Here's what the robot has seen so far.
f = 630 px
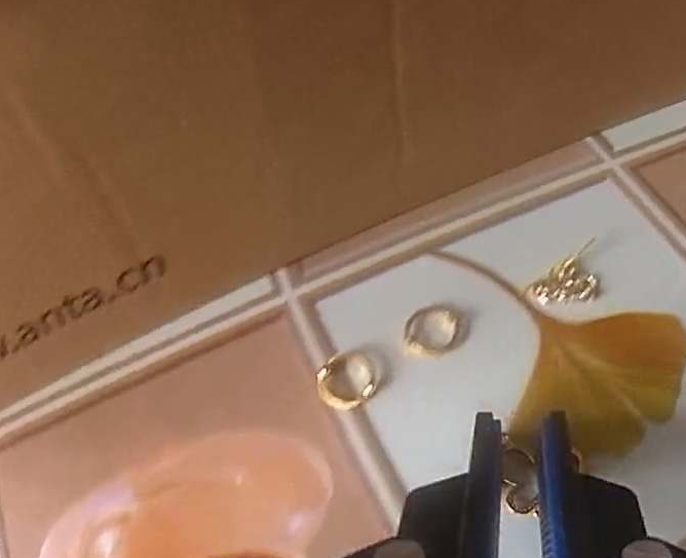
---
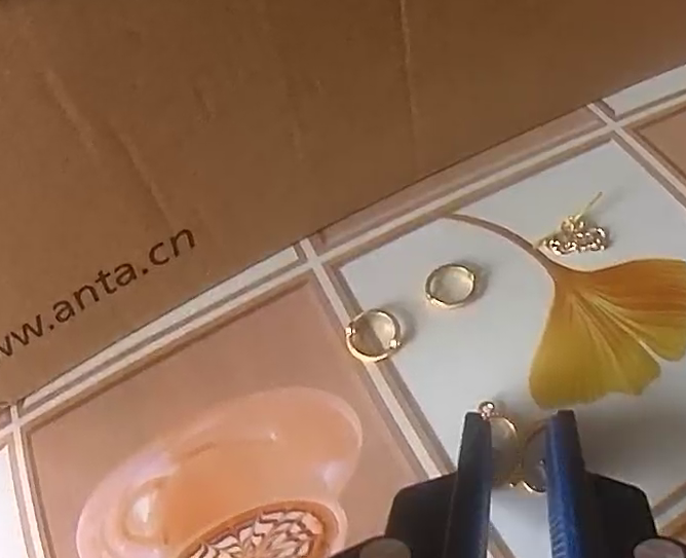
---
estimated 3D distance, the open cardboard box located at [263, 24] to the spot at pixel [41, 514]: 126 mm
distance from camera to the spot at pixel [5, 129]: 109 mm
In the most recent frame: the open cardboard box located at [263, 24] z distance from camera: 119 mm
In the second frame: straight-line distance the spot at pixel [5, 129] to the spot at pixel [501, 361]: 116 mm
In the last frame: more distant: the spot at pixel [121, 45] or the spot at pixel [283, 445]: The spot at pixel [283, 445]
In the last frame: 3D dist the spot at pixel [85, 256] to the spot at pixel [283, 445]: 63 mm
